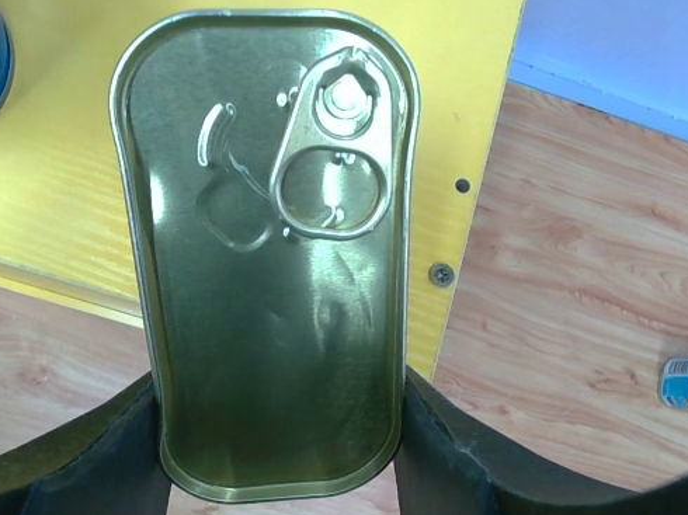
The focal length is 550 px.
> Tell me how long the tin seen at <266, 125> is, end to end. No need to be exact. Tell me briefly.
Roughly 10 centimeters at its longest.
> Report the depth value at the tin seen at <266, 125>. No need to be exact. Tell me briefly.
10 centimeters from the camera.
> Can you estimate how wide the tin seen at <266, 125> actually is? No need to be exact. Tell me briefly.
Best guess: 5 centimeters.
